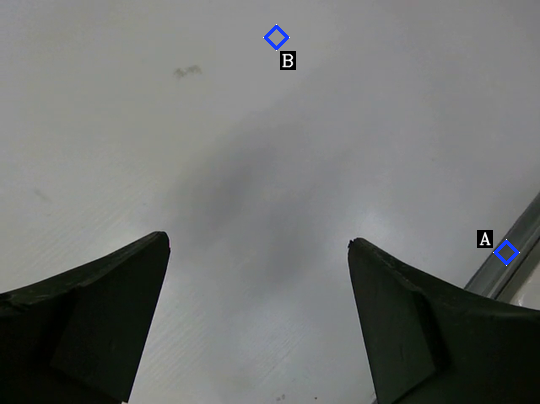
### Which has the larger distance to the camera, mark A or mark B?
mark A

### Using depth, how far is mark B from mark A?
37.8 centimetres

